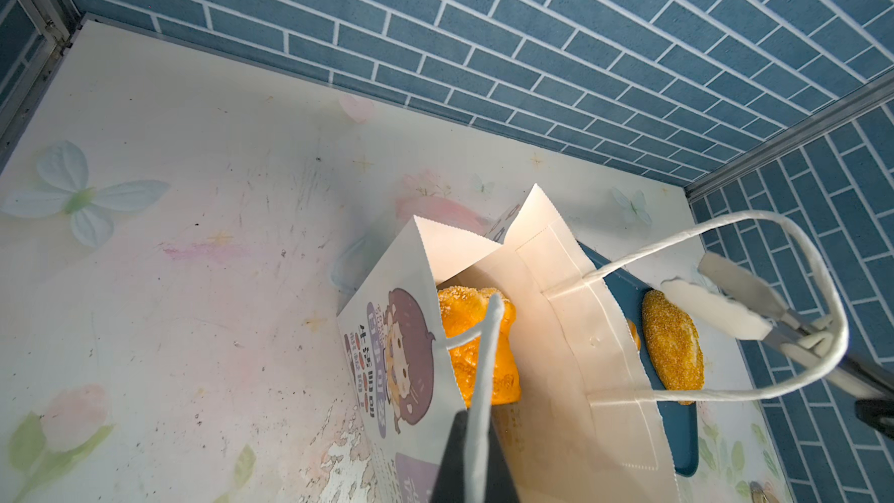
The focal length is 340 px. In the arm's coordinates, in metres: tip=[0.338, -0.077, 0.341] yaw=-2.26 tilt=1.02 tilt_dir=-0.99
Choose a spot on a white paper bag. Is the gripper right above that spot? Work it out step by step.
White paper bag: pixel (404, 380)
Where the gripper would land: (330, 424)
Offset right in the picture ≈ 0.013 m
Offset up in the picture ≈ 0.021 m
Picture right, in the arm's axes = (cos(yaw), sin(yaw)) = (cos(-2.26), sin(-2.26)) = (-0.636, -0.772)
Picture up, in the arm's axes = (-sin(yaw), cos(yaw)) = (0.772, -0.636)
Move = offset right × picture right + offset up × picture up = 0.013 × (-0.636, -0.772) + 0.021 × (0.772, -0.636) = (0.008, -0.023) m
Goal = tip + move = (0.338, -0.077) + (0.008, -0.023) = (0.346, -0.100) m
Length of the move = √(0.008² + (-0.023)²) = 0.024 m
Lined up (within 0.02 m)? 0.024 ≥ 0.02, so no
